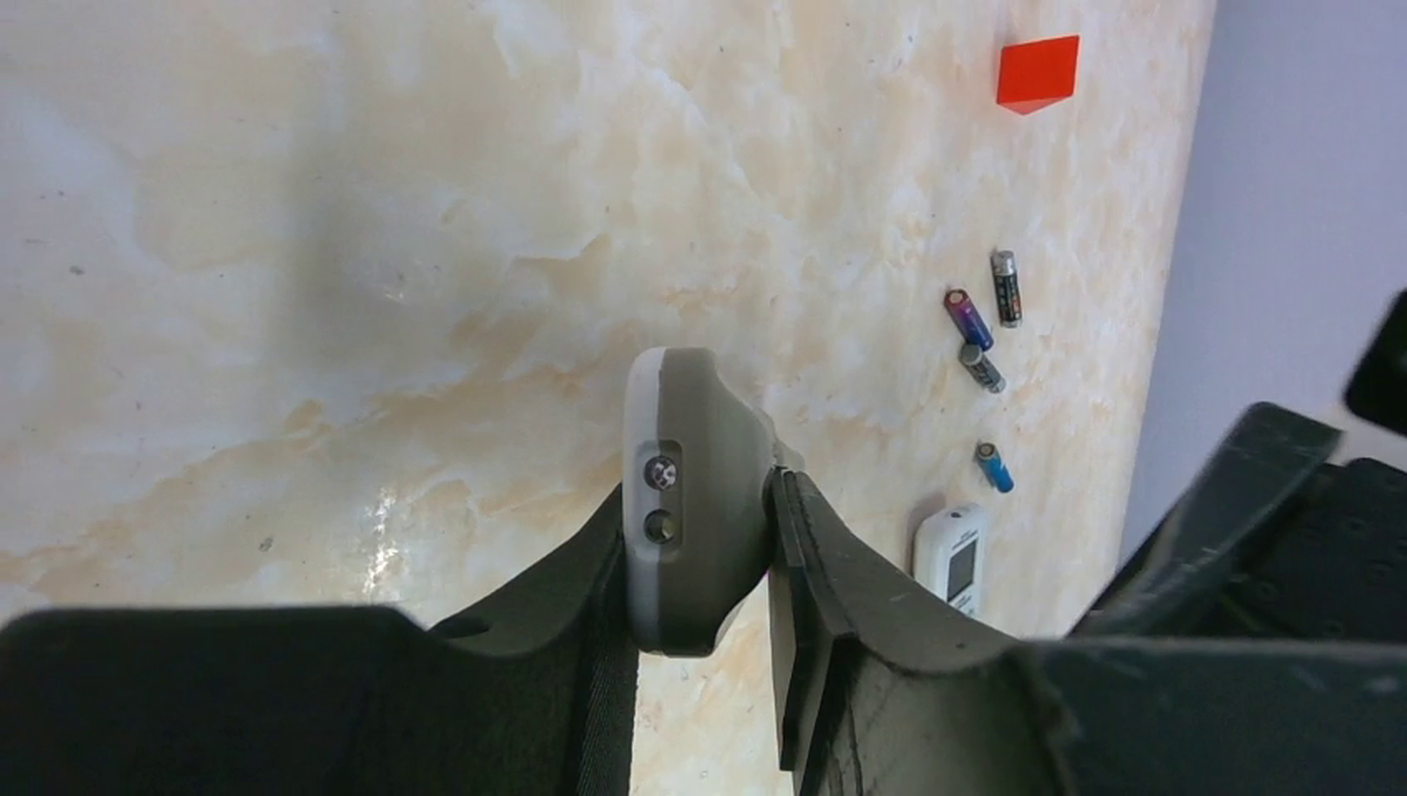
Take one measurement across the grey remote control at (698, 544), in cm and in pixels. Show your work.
True span ≈ 4.6 cm
Endpoints: (696, 656), (702, 349)
Span in the image = √((702 − 696)² + (656 − 349)²) = 307 px
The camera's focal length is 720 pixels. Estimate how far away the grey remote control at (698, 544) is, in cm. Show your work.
Depth = focal length × true span / span in the image = 720 × 4.6 / 307 = 10.8 cm
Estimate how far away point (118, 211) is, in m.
0.12
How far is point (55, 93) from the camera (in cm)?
10.7
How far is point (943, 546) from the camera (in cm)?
32.7
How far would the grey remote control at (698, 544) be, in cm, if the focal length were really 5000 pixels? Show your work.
Depth = focal length × true span / span in the image = 5000 × 4.6 / 307 = 74.9 cm
